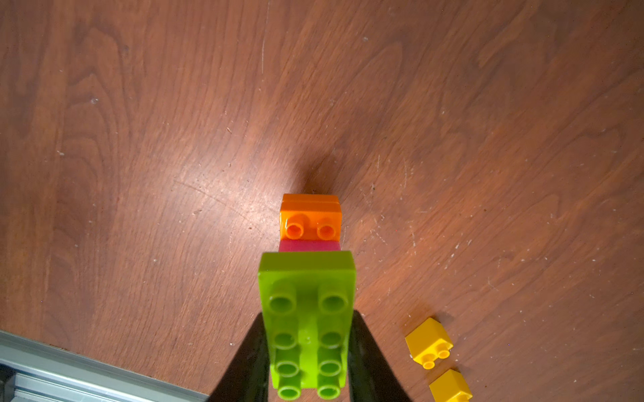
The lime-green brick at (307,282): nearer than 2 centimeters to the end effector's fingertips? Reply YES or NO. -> NO
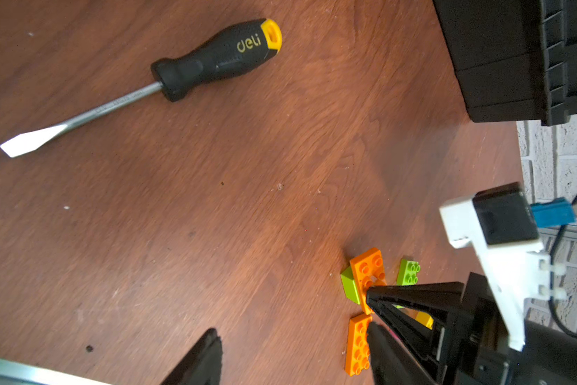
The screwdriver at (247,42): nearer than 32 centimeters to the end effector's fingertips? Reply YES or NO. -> YES
